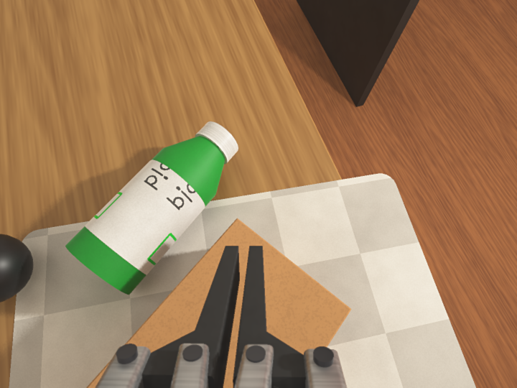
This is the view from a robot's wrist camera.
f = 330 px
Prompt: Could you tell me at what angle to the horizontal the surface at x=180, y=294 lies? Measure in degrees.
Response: 0

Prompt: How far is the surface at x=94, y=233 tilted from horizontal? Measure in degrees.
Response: 17

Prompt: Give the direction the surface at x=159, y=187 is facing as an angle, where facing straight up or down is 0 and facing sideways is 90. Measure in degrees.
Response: 7

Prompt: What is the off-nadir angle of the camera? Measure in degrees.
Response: 23

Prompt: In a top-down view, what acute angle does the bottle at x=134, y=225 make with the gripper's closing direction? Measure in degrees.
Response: 55

